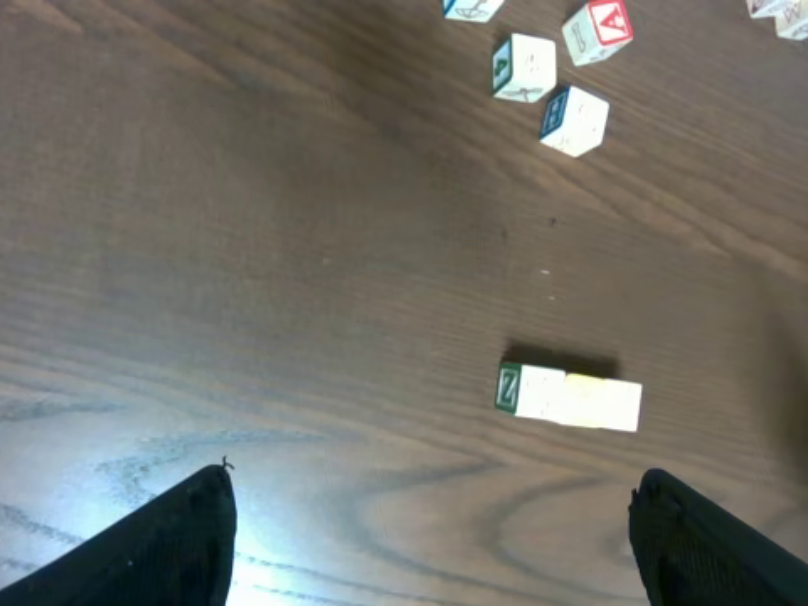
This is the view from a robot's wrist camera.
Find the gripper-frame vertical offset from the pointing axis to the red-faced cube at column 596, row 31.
3.0 inches up.
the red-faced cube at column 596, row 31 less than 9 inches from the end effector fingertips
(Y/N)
N.
